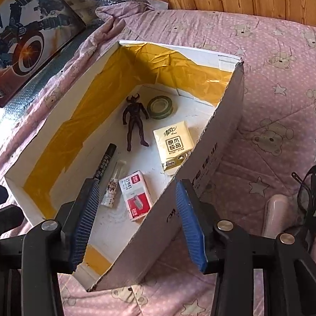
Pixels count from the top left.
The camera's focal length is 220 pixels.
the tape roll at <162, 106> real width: 4.7 cm
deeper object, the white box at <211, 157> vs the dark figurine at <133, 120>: The dark figurine
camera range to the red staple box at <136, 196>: 30.1 cm
